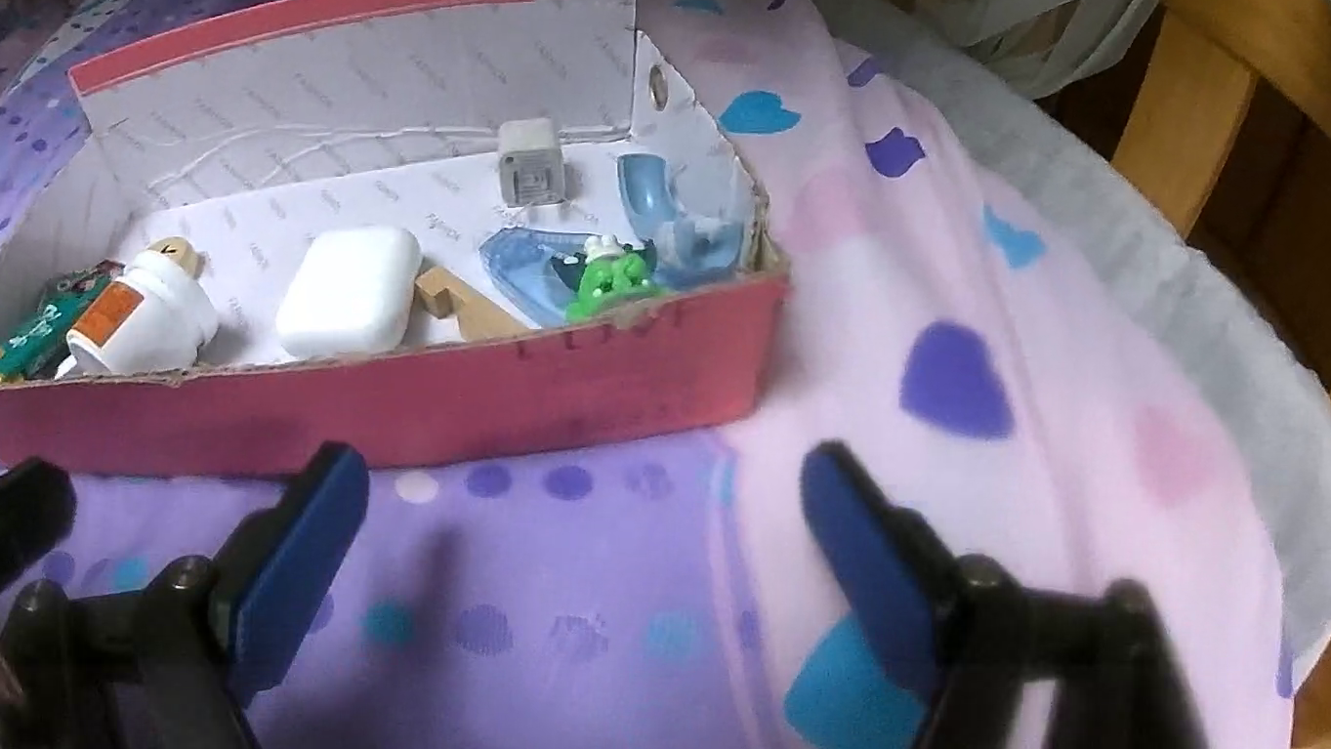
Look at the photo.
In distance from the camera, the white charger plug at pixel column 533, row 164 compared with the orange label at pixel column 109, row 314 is farther.
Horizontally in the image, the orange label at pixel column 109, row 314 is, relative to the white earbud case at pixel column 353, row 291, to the left.
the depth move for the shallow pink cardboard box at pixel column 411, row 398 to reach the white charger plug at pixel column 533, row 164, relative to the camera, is farther
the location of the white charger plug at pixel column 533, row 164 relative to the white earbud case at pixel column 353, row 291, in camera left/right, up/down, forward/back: 5.1 cm to the right, 5.0 cm up and 5.9 cm forward
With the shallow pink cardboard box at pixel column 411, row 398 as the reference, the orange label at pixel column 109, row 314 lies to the left in the picture.
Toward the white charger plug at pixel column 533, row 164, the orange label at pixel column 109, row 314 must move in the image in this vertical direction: up.
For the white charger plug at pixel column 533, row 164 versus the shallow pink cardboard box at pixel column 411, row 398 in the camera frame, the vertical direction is up.
